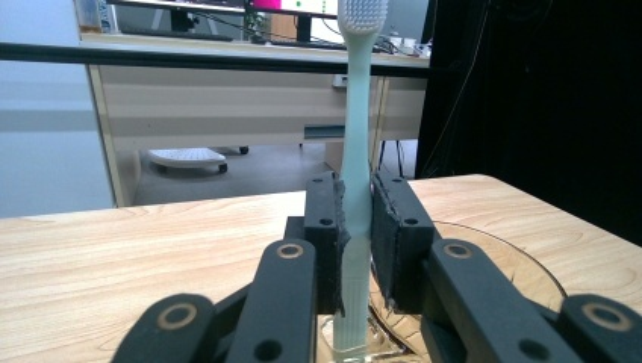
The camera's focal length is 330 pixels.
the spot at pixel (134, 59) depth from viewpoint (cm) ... 94.6
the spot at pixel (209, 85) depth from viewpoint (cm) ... 133.9
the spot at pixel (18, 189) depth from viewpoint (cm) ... 123.8
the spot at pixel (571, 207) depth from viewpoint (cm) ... 115.1
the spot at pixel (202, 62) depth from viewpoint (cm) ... 100.4
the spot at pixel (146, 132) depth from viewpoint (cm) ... 133.5
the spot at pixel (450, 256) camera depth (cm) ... 6.9
